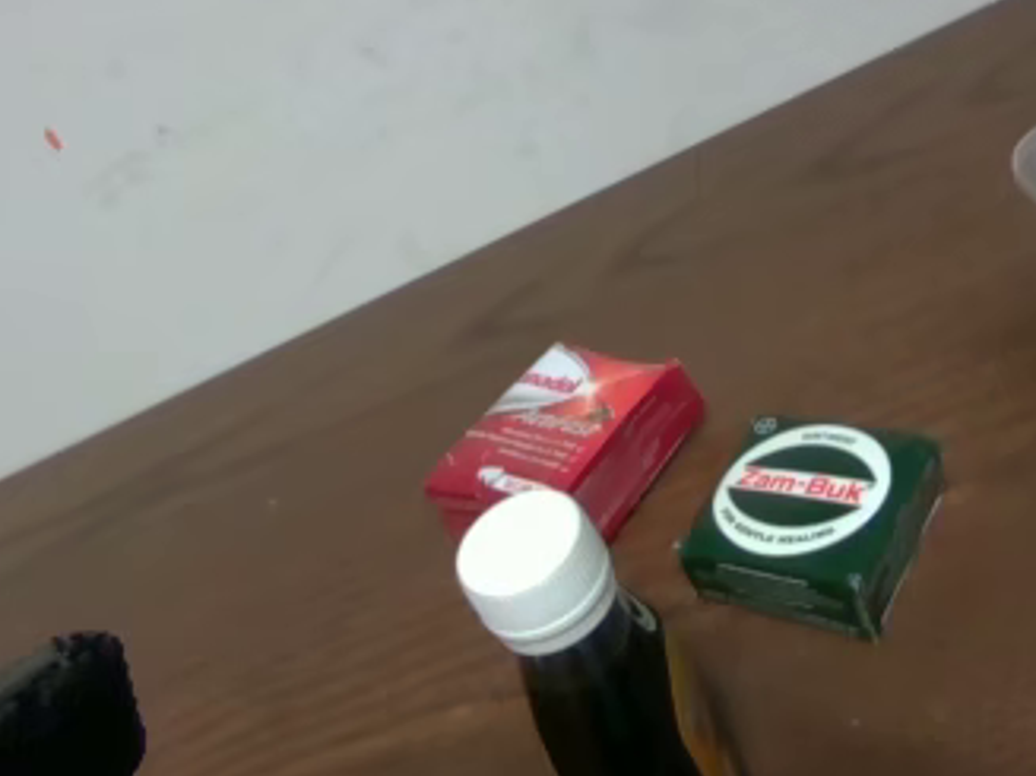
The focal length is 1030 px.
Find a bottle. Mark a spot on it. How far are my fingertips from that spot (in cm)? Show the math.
Where the fingertips would meet: pixel (585, 679), depth: about 9.5 cm
Bottle: pixel (641, 755), depth: about 22.3 cm
Forward = object depth - fingertip depth = 22.3 - 9.5 = 12.8 cm
Right of the fingertips: about 1.1 cm
Down from the fingertips: about 6.2 cm
Straight-line distance = sqrt(forward^2 + right^2 + down^2) = sqrt(12.8^2 + 1.1^2 + 6.2^2) = 14.3 cm
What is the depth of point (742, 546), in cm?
31.4
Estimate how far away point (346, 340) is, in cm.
61.8
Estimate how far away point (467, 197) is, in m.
0.635
